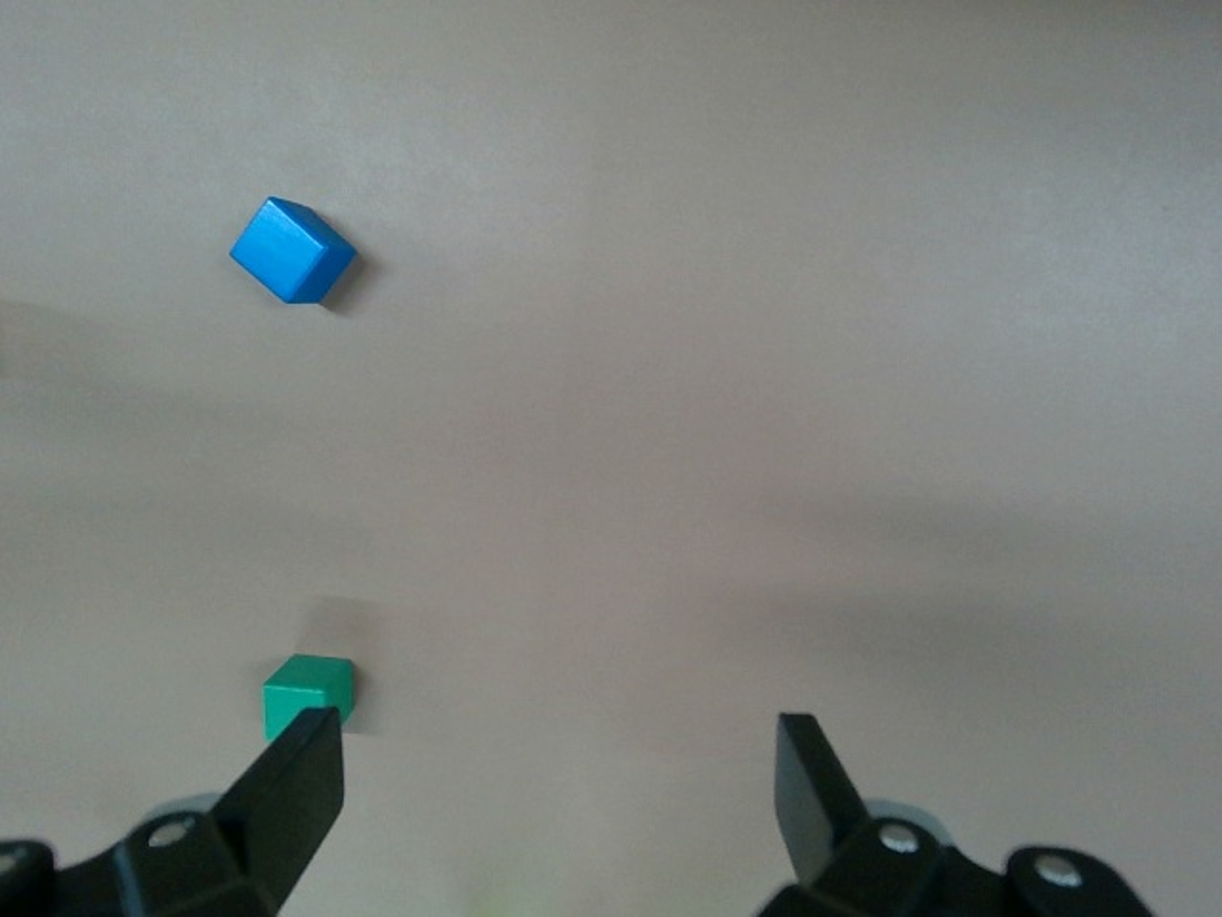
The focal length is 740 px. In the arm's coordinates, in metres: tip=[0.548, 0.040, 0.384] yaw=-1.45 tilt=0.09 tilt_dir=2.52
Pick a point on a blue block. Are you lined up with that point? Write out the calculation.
Blue block: at (291, 249)
Where the gripper would land: (628, 446)
Gap right in the image: about -0.217 m
Gap up in the image: about 0.140 m
Image right, in the arm's axes = (cos(yaw), sin(yaw)) = (cos(-1.45), sin(-1.45)) = (0.121, -0.993)
Image up, in the arm's axes = (-sin(yaw), cos(yaw)) = (0.993, 0.121)
Move = gap right * image right + gap up * image up = -0.217 * (0.121, -0.993) + 0.140 * (0.993, 0.121) = (0.113, 0.232) m
Goal = tip + move = (0.548, 0.040) + (0.113, 0.232) = (0.661, 0.272) m
Length of the move = sqrt(0.113^2 + 0.232^2) = 0.258 m
Lined up (within 0.02 m)? 0.258 >= 0.02, so no
